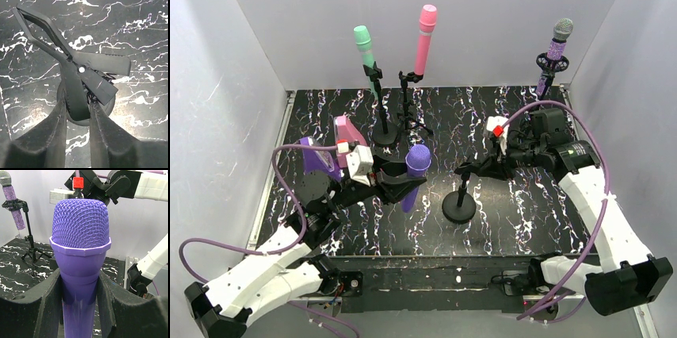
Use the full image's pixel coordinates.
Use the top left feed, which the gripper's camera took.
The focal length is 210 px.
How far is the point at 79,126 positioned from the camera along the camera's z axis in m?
0.387

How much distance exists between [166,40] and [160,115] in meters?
0.149

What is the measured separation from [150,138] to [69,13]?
291mm

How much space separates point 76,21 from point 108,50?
0.089 metres

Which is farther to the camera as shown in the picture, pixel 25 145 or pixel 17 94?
pixel 17 94

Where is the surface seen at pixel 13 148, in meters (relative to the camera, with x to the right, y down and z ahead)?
(-0.012, 0.011, 0.036)

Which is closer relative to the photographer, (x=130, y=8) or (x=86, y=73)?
(x=86, y=73)

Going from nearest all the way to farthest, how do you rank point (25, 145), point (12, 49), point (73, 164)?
point (25, 145)
point (73, 164)
point (12, 49)

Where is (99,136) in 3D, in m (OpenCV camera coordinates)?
(0.006, 0.021, 0.084)

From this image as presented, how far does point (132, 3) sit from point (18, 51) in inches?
10.04

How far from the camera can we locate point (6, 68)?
408 millimetres

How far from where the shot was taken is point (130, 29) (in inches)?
16.28

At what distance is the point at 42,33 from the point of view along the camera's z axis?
415 mm

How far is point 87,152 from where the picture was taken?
14.91 inches

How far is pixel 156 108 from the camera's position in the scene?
0.388 meters

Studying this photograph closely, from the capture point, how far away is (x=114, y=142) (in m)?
0.076

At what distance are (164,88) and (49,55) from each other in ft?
0.761

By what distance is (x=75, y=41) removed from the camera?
41.2 cm

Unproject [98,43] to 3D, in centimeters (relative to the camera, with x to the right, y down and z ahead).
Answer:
(2.9, -8.0, 41.0)

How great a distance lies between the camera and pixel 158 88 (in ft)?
1.291

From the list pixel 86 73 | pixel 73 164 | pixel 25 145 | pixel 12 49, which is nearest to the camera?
pixel 25 145

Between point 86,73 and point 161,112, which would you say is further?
point 161,112

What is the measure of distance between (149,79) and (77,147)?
18.8 cm
